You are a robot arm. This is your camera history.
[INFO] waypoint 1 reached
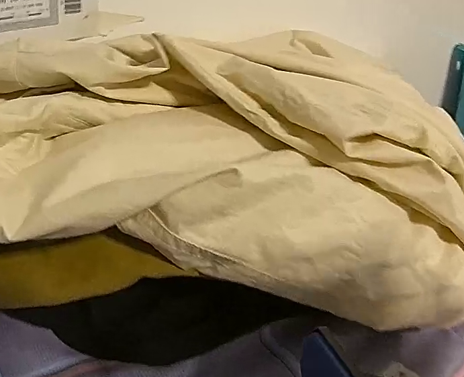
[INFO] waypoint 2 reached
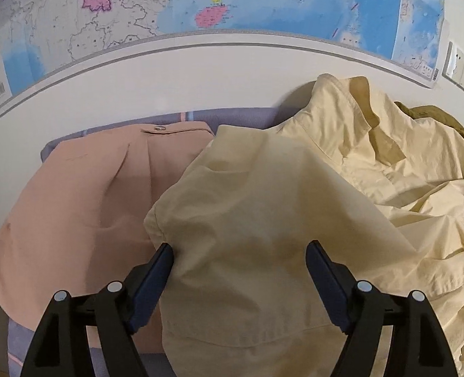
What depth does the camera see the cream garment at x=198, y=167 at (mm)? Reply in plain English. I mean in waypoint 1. 192 mm or so.
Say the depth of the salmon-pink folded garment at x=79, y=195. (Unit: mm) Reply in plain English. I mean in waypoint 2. Its depth is about 167 mm.
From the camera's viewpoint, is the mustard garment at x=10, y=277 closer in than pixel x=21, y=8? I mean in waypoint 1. Yes.
